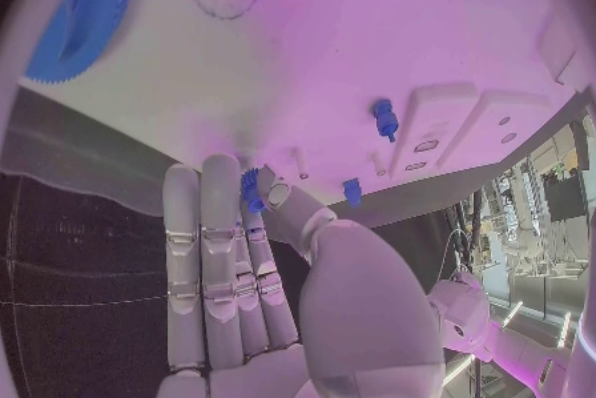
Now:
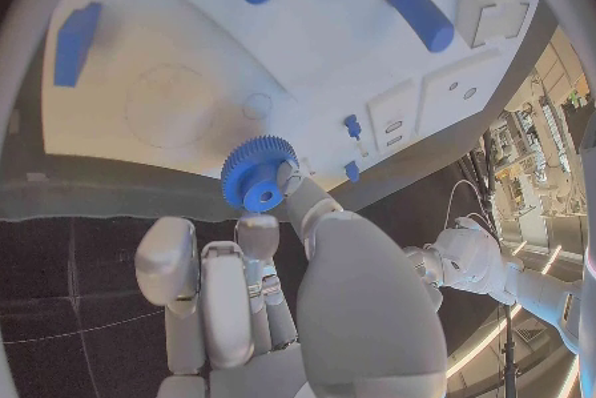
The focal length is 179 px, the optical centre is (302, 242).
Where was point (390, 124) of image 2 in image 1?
[425, 140]
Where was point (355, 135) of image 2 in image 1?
[389, 133]
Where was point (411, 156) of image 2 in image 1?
[416, 192]
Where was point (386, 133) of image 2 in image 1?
[414, 152]
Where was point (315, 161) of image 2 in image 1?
[311, 161]
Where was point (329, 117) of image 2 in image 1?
[356, 88]
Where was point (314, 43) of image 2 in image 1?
out of view
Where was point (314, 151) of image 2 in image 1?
[315, 142]
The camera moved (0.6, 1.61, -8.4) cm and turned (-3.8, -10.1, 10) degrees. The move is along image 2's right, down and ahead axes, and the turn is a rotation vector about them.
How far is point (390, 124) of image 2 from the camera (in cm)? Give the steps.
Same point in image 1: (425, 140)
Lens distortion: too large to triangulate
Depth: about 18.4 cm
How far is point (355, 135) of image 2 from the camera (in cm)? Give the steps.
Same point in image 1: (389, 133)
Lens distortion: too large to triangulate
Depth: about 17.0 cm
